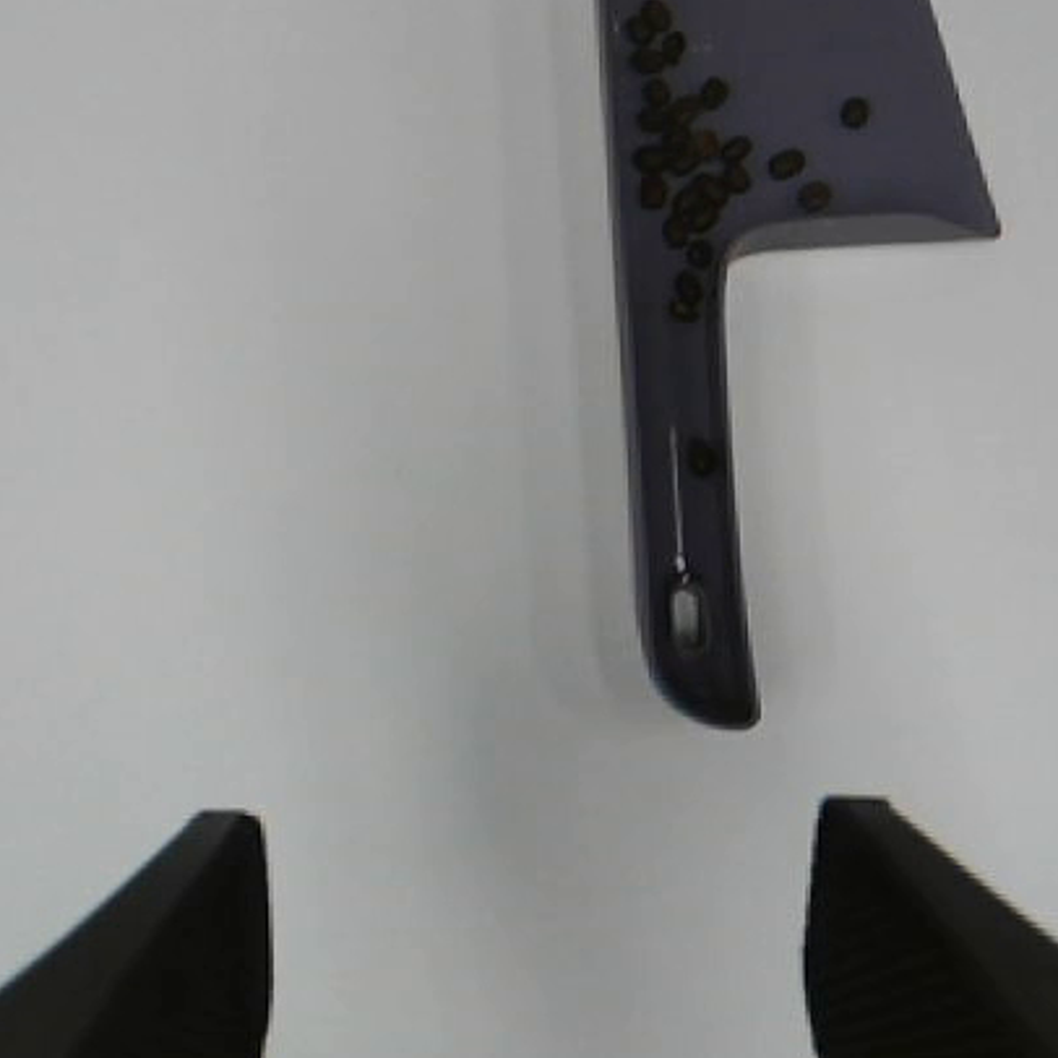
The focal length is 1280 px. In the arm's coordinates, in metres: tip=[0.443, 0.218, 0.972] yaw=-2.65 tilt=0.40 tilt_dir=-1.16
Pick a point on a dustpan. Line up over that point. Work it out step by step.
Dustpan: pixel (824, 123)
Spot straight below the gripper: (482, 702)
Offset right in the picture ≈ 0.100 m
Offset up in the picture ≈ 0.173 m
Picture right, in the arm's axes = (cos(yaw), sin(yaw)) = (cos(-2.65), sin(-2.65)) = (-0.882, -0.472)
Picture up, in the arm's axes = (-sin(yaw), cos(yaw)) = (0.472, -0.882)
Move = offset right × picture right + offset up × picture up = 0.100 × (-0.882, -0.472) + 0.173 × (0.472, -0.882) = (-0.007, -0.200) m
Goal = tip + move = (0.443, 0.218) + (-0.007, -0.200) = (0.436, 0.018) m
Length of the move = √((-0.007)² + (-0.200)²) = 0.200 m
Lined up before moving (within 0.02 m)? 0.200 ≥ 0.02, so no
